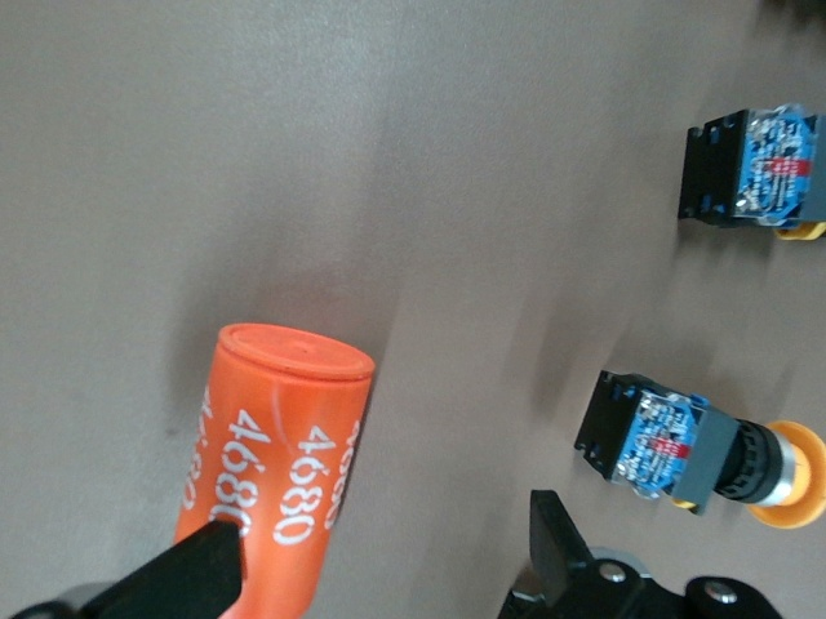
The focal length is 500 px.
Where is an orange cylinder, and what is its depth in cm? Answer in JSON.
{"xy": [285, 399], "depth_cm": 12.4}
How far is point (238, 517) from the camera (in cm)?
13.0
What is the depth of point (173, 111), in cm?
15.4
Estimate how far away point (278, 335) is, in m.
0.152
